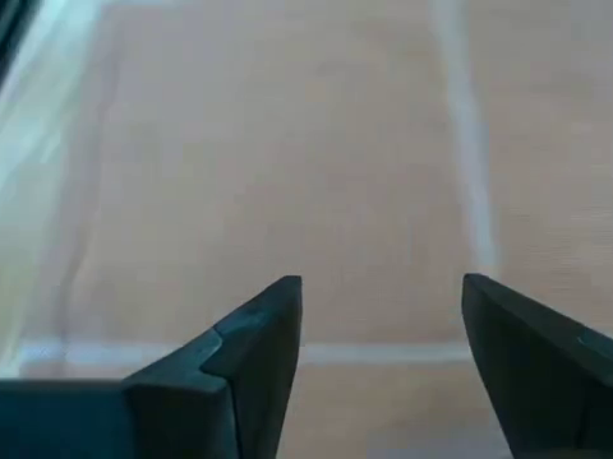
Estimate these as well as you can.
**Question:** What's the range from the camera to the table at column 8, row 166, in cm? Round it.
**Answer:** Around 19 centimetres.

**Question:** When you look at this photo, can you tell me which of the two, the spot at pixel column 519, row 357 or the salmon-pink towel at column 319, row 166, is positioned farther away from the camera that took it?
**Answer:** The salmon-pink towel at column 319, row 166.

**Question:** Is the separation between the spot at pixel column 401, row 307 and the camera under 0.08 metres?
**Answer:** Nope.

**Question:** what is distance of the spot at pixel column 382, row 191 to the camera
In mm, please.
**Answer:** Around 156 millimetres.

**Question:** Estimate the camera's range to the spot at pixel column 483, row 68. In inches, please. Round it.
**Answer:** Around 7 inches.

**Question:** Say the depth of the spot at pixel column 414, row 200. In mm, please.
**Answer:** Around 152 millimetres.

